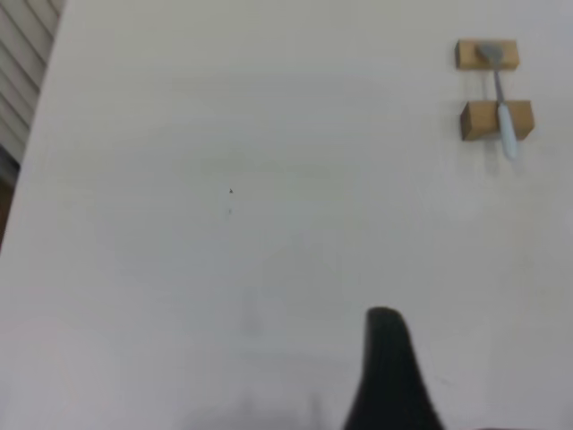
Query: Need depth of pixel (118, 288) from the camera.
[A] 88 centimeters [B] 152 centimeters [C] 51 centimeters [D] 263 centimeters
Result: [C]
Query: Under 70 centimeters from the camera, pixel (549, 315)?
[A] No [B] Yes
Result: [B]
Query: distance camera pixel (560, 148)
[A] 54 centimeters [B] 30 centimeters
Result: [A]
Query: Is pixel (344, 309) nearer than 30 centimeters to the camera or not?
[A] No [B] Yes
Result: [A]
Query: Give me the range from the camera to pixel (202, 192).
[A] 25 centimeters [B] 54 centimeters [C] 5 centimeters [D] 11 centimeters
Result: [B]
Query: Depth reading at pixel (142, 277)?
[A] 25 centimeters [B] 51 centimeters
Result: [B]
